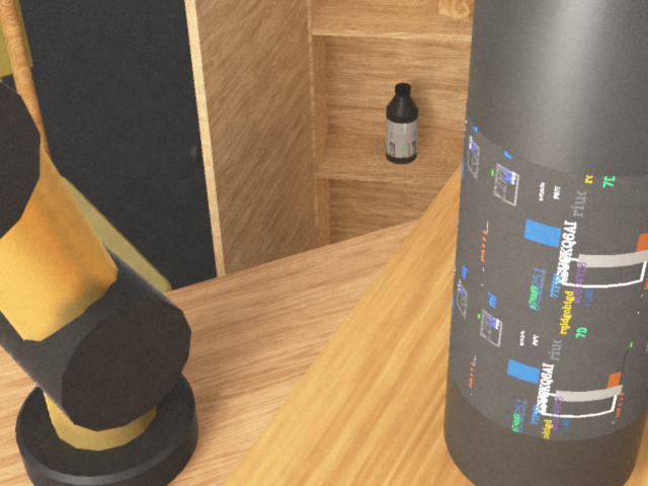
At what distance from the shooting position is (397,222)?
219.6cm

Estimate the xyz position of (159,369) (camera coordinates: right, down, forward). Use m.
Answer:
(-0.110, 0.085, 0.676)

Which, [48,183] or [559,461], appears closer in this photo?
[559,461]

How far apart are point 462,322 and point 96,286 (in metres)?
0.337

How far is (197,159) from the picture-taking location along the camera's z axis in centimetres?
147.0

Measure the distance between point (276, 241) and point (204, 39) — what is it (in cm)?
54.1

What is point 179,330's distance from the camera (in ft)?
2.205

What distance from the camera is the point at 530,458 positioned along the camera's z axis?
0.357 m

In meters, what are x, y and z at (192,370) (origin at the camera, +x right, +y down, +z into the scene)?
(-0.106, 0.103, 0.818)

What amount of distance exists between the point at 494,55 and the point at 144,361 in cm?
43.6

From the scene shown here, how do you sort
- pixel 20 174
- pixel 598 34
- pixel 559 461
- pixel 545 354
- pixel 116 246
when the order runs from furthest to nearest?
1. pixel 116 246
2. pixel 20 174
3. pixel 559 461
4. pixel 545 354
5. pixel 598 34

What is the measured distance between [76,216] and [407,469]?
0.301 metres

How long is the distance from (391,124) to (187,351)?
4.248 ft

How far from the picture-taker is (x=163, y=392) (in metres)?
0.690

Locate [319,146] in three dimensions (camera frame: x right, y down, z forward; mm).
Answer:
(-9, -189, 1970)

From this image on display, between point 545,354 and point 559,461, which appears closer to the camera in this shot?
point 545,354

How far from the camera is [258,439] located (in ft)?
1.323

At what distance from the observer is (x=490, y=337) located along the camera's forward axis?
335mm

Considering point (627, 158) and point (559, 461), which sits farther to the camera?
point (559, 461)

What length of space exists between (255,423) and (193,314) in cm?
13.9

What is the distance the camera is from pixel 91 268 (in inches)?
24.50

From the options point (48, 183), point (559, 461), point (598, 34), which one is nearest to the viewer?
point (598, 34)

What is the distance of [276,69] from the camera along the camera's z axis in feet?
5.393
